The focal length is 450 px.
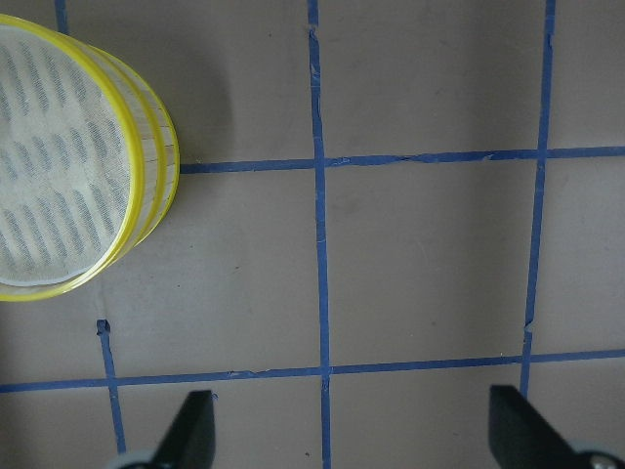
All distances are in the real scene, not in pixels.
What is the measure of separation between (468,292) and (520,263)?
0.215ft

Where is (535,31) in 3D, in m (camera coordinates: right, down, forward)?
(0.222, -0.204, 0.454)

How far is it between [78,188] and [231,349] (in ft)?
0.79

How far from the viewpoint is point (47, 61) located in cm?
35.7

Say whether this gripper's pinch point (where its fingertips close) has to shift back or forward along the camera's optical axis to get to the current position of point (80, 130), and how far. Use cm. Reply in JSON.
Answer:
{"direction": "forward", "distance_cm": 21.6}

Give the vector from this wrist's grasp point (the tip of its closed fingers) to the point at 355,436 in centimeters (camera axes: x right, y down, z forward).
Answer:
(3.8, 18.6, 38.8)

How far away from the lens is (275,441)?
54.6 centimetres

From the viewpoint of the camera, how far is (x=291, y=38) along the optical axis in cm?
44.9

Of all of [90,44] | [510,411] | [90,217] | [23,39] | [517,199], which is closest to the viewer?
[510,411]

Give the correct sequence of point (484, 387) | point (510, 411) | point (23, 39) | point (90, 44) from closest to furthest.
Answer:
point (510, 411), point (23, 39), point (90, 44), point (484, 387)

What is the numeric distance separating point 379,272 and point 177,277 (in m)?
0.22

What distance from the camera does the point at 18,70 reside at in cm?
36.0

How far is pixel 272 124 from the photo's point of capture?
46.6cm

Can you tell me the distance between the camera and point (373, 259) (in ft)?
1.65

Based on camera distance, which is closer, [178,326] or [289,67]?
[289,67]

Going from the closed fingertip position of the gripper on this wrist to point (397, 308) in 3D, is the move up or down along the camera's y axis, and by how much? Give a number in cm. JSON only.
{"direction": "down", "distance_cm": 2.6}

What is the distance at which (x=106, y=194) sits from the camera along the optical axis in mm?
388

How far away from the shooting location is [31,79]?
36.3 cm

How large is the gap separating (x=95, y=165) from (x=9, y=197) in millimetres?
80

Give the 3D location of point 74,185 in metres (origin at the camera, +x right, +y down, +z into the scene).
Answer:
(-0.204, -0.042, 0.386)

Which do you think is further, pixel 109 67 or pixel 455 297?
pixel 455 297

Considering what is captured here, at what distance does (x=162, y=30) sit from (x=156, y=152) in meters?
0.14

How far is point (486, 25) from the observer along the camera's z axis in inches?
17.76

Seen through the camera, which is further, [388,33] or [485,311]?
[485,311]

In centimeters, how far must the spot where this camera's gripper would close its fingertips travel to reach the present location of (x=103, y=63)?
32.8

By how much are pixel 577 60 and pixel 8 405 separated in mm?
732

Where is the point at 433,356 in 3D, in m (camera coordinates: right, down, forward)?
(0.138, 0.142, 0.530)
